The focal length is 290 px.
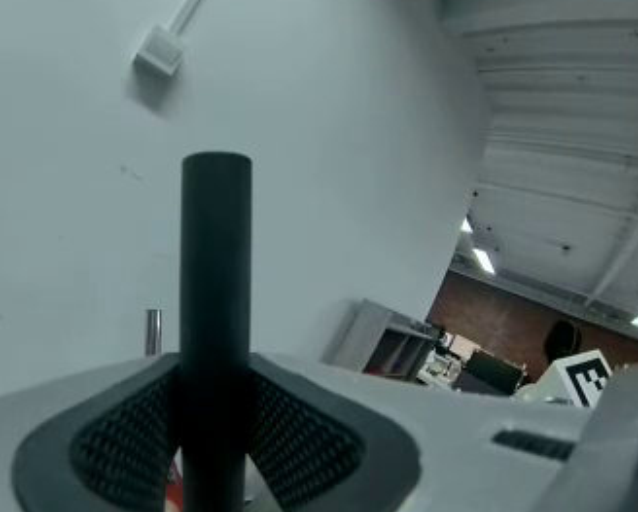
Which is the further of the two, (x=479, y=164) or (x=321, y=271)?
(x=479, y=164)

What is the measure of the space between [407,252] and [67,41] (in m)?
1.545

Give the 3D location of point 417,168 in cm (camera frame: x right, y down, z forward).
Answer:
(47.1, -39.3, 138.7)

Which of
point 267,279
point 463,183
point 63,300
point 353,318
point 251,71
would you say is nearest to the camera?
point 63,300

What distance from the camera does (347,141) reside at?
0.984 meters

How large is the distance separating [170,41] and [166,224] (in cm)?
41.5

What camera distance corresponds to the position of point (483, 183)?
3.346 m

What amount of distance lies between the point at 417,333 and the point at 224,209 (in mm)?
1626

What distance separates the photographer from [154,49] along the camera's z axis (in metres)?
0.434

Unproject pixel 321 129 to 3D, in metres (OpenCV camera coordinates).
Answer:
(0.024, -0.389, 0.885)

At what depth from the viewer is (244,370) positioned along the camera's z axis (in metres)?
0.102

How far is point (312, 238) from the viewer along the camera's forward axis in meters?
0.991

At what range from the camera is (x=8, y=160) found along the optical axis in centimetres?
32.4

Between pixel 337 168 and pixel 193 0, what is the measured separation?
0.662 m

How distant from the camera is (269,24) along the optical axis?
2.124 feet

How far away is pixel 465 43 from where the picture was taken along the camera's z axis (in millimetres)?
1596

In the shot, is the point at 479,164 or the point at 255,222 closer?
the point at 255,222

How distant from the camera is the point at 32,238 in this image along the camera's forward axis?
399 mm

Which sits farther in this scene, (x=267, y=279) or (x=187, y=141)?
(x=267, y=279)

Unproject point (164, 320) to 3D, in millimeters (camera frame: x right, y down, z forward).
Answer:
(-387, 179, 686)

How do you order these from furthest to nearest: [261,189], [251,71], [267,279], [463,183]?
[463,183] → [267,279] → [261,189] → [251,71]

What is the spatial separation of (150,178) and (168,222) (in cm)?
11.7

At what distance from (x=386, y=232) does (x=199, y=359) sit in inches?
50.38
